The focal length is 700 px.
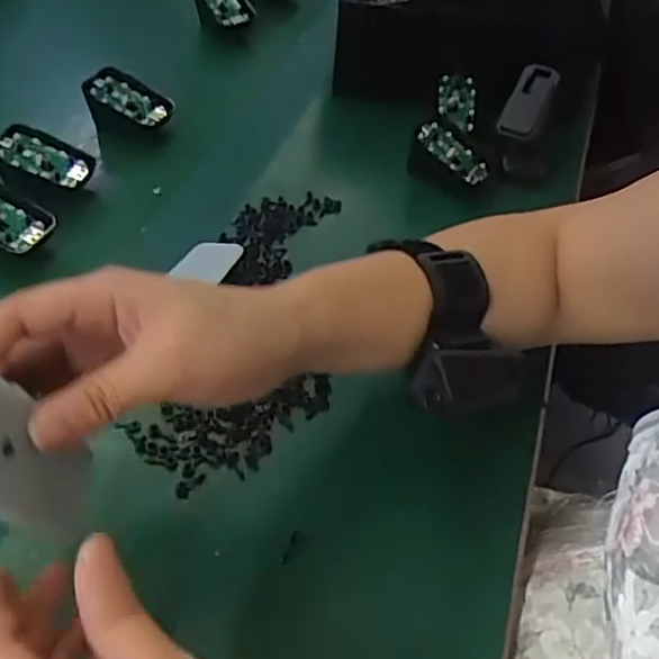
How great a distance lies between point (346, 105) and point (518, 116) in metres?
0.141

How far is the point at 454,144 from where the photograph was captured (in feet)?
1.806

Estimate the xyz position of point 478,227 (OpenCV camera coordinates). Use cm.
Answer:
(8.3, -5.7, 38.8)

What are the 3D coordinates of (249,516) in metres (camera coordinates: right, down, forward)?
(-0.042, 0.099, 0.369)

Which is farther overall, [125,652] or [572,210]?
[572,210]

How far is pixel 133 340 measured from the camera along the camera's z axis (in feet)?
0.904

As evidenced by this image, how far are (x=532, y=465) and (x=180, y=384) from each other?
0.728 ft

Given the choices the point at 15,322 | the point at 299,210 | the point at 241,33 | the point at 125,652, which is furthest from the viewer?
the point at 241,33

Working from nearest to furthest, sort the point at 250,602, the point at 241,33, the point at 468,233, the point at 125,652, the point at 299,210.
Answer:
the point at 125,652 < the point at 250,602 < the point at 468,233 < the point at 299,210 < the point at 241,33

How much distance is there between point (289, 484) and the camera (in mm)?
388

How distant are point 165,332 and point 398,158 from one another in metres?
0.376

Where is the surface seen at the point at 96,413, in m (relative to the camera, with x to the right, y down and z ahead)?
(-0.088, 0.032, 0.265)

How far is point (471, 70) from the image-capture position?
59.6 centimetres

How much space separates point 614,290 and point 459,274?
81 millimetres

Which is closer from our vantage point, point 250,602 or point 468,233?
point 250,602

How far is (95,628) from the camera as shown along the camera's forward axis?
0.224 m

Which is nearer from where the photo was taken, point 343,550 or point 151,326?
point 151,326

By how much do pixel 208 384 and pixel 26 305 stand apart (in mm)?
74

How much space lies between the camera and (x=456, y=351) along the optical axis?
1.135 feet

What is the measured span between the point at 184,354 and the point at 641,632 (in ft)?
0.619

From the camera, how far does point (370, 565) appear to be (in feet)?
1.184

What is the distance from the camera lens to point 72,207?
1.697 feet

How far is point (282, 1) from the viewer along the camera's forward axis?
744 mm
